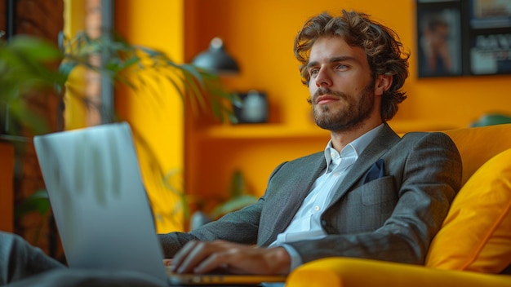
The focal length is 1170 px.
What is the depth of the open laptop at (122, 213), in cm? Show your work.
Edge pixels: (34, 138), (283, 279)
True size ≈ 45.0 cm
Apparent size = √((283 - 34)² + (279 - 138)²) = 286 px
Depth = focal length × true size / apparent size = 1170 × 45.0 / 286 = 184.1 cm
